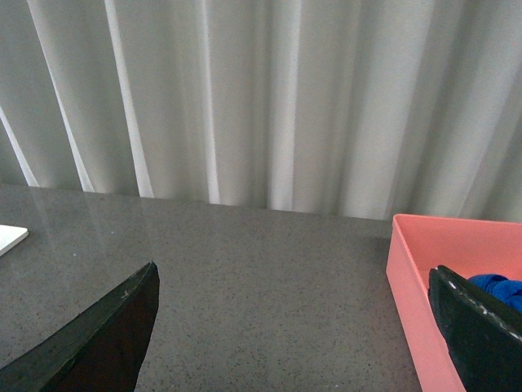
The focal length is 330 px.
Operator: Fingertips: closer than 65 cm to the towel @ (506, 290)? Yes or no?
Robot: yes
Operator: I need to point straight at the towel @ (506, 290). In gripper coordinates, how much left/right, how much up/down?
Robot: 28.2 cm to the right, then 21.3 cm down
